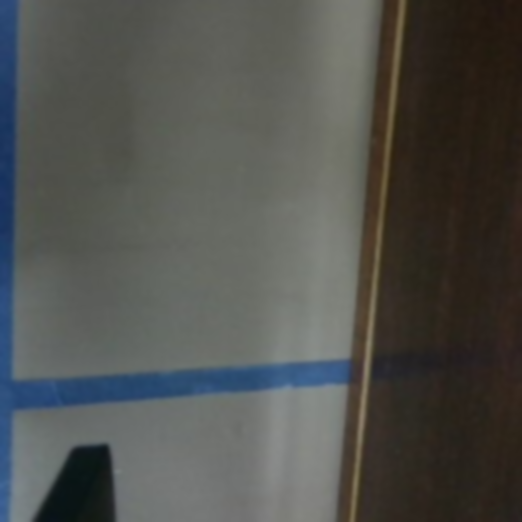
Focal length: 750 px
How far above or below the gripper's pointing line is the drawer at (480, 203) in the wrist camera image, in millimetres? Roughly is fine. up: 48mm
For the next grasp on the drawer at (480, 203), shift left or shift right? right
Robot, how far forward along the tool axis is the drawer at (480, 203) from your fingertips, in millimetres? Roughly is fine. around 55mm
